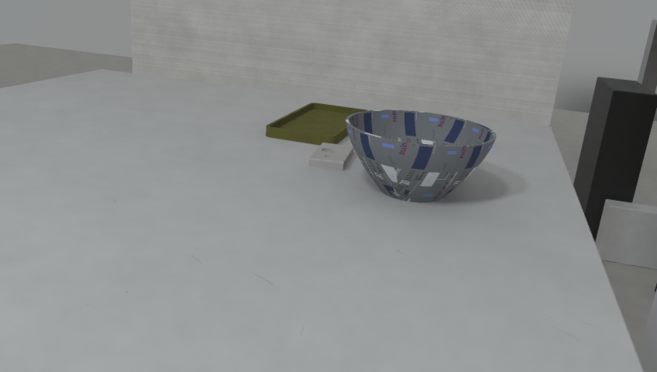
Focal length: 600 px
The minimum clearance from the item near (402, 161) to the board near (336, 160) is 3.8 centimetres.
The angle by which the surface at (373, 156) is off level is 63 degrees.
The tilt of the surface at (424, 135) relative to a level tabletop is 62 degrees.
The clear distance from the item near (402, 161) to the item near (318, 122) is 11.3 centimetres.
